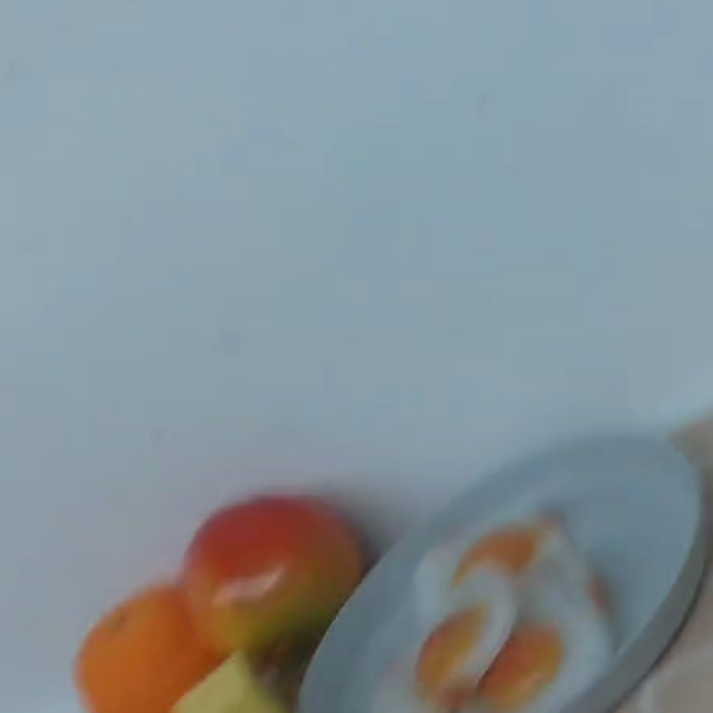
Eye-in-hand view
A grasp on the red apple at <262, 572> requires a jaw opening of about 8 cm.
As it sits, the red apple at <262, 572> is 8 cm tall.
